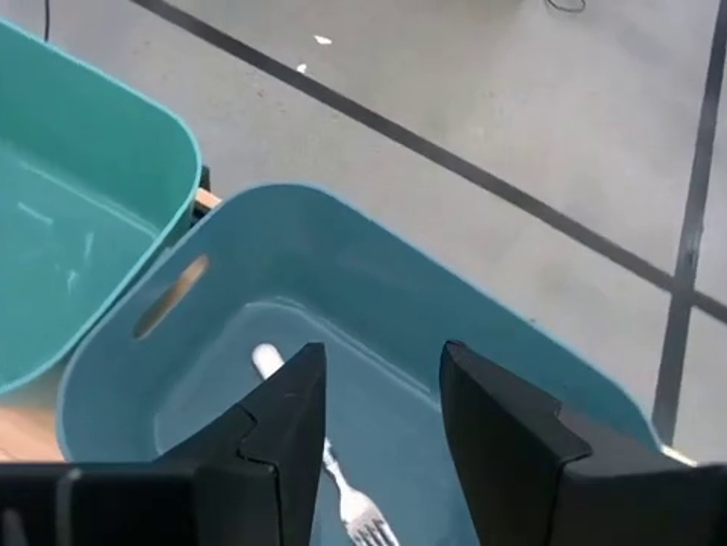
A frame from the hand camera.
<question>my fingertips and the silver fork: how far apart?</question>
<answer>9.6 in</answer>
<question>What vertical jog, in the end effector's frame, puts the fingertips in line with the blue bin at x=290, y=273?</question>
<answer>down by 2.4 in</answer>
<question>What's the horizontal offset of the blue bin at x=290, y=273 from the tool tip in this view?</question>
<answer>left by 1.8 in</answer>
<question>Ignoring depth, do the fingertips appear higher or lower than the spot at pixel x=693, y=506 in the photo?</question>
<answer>higher</answer>
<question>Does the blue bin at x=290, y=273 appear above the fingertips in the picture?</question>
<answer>yes</answer>
